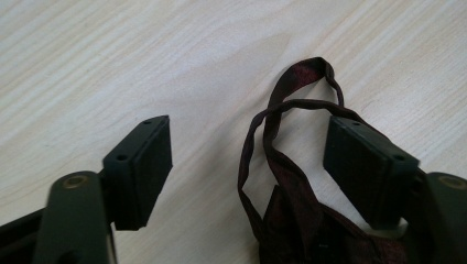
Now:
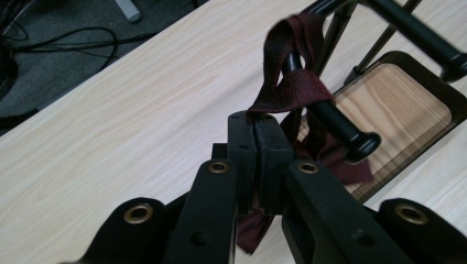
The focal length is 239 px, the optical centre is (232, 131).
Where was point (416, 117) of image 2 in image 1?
out of view
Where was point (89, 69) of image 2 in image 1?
out of view
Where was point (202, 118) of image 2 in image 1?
out of view
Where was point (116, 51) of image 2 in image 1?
out of view
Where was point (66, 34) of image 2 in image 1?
out of view
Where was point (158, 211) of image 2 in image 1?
on the gripper
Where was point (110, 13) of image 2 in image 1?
out of view
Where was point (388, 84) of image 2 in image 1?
out of view
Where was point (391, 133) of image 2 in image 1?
out of view
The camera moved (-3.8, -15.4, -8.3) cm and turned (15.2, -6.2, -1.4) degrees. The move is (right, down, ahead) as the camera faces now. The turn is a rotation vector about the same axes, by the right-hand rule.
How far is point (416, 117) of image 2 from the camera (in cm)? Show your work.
In image 1: out of view, so can't triangulate
Estimated depth: about 25.3 cm
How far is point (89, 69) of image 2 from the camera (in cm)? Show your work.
In image 1: out of view, so can't triangulate
Estimated depth: about 114.0 cm
